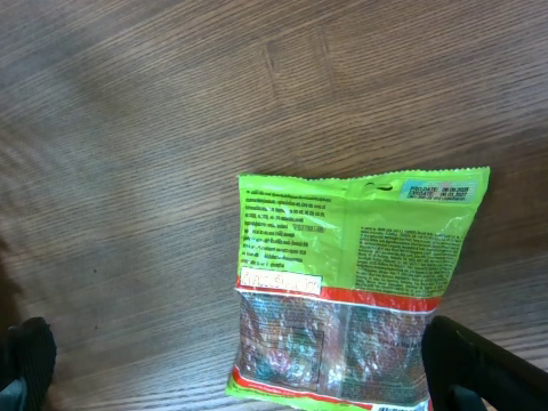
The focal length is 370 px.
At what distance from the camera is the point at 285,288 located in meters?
0.231

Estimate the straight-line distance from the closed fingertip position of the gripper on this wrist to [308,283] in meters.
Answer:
0.138

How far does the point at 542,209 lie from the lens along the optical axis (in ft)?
0.808

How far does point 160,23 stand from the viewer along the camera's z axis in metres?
0.243

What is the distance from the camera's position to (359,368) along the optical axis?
9.19 inches

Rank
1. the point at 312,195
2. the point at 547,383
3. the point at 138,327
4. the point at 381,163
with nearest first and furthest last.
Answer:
the point at 547,383, the point at 312,195, the point at 381,163, the point at 138,327

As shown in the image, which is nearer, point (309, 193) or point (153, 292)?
point (309, 193)

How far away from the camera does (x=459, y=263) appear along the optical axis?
252 millimetres

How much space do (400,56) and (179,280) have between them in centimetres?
21.0

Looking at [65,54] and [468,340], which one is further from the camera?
[65,54]

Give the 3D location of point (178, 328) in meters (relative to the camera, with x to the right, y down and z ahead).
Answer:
(-0.071, 0.091, 0.268)

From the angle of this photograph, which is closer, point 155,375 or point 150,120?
point 150,120

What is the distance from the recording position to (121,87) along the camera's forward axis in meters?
0.249

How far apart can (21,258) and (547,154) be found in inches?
14.62

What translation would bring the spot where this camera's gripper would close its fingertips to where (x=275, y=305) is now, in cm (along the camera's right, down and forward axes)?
(1.0, 2.9, 13.9)

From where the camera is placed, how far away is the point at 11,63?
25.1 cm

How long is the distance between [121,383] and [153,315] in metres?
0.063

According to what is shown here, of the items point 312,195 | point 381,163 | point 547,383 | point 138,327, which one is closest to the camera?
point 547,383

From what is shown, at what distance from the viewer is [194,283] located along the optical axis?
0.865 feet

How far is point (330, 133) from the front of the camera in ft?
0.809

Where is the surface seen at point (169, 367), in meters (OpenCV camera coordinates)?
(-0.079, 0.122, 0.272)

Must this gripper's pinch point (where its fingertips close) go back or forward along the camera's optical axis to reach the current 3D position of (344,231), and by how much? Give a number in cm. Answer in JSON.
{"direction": "forward", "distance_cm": 13.1}

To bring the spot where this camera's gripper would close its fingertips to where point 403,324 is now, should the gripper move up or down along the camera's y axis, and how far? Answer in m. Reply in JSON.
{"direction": "down", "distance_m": 0.037}

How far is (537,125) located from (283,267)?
0.178 m

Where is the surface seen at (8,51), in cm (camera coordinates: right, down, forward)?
(-19.2, -11.1, 25.0)

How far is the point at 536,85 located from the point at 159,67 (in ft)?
0.779

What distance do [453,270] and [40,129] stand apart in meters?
0.294
